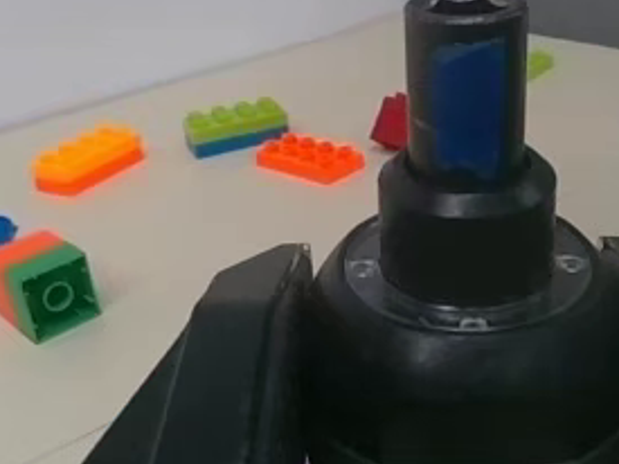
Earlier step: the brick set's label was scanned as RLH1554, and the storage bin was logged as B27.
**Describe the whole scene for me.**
Colourful toy building bricks are scattered across a pale tabletop, in orange, green, blue, red and yellow. A large black device with a rounded base and an upright post bearing a blue patch fills the right side of the foreground. Behind the table is a plain light-coloured surface.

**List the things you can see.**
Several colourful toy bricks, a pale tabletop, and a black device with a blue patch on its upright post.

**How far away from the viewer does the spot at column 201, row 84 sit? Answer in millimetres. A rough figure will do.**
700 millimetres

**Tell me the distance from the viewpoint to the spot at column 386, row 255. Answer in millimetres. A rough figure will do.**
82 millimetres

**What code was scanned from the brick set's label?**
The label was scanned as RLH1554.

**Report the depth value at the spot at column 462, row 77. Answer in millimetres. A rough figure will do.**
73 millimetres

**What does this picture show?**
It shows a pale table with toy bricks spread over it, seen past a black mechanical device in the foreground.

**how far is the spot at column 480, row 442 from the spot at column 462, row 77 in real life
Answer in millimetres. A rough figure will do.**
31 millimetres

